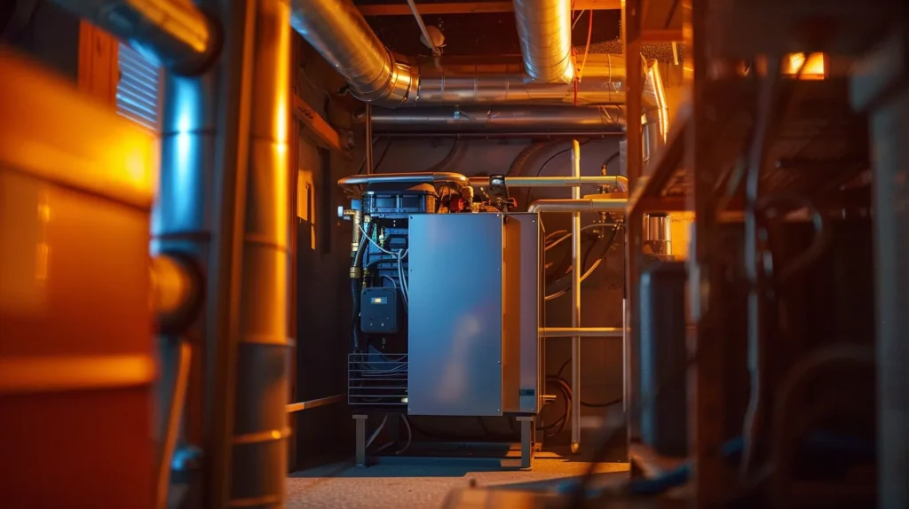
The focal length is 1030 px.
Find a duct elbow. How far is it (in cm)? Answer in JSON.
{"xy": [389, 85], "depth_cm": 436.1}
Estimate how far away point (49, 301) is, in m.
2.11
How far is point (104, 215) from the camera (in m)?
2.19
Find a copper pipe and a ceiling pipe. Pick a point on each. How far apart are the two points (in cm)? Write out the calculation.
Copper pipe: pixel (576, 306), depth: about 449.8 cm
Ceiling pipe: pixel (499, 120), depth: about 472.7 cm
Gap across the image: about 90.2 cm
Depth gap = 472.7 - 449.8 = 22.9 cm
Total distance = sqrt(gap across the image^2 + depth gap^2) = sqrt(90.2^2 + 22.9^2) = 93.1 cm
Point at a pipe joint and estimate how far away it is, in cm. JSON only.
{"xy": [176, 291], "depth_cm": 251.4}
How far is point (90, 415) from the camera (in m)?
2.17
